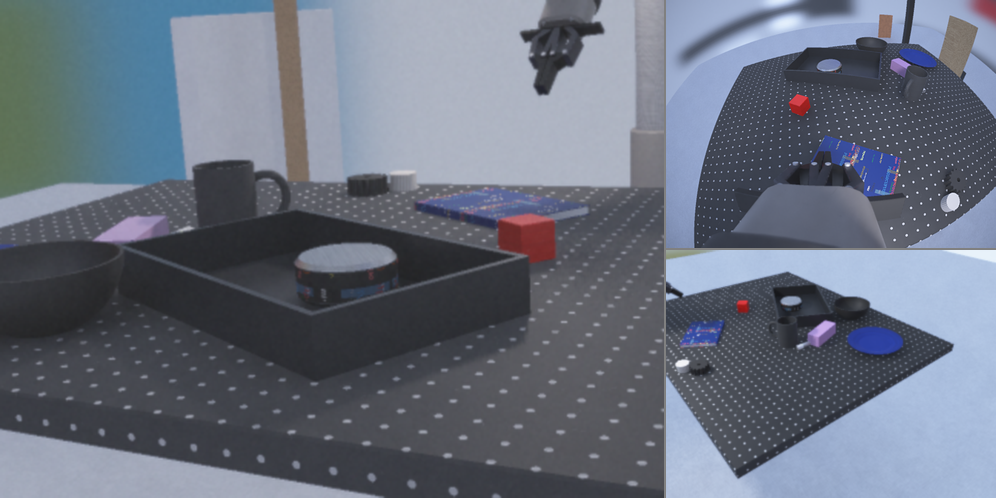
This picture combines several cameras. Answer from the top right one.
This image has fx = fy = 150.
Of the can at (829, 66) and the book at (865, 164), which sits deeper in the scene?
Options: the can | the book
the can
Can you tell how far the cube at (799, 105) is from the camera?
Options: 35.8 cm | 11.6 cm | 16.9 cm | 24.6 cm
35.8 cm
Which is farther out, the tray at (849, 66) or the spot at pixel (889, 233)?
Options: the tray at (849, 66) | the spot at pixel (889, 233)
the tray at (849, 66)
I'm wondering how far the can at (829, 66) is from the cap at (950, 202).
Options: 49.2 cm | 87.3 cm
49.2 cm
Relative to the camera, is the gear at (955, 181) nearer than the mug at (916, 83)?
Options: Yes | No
Yes
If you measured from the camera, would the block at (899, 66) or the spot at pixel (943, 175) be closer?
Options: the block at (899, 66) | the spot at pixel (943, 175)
the spot at pixel (943, 175)
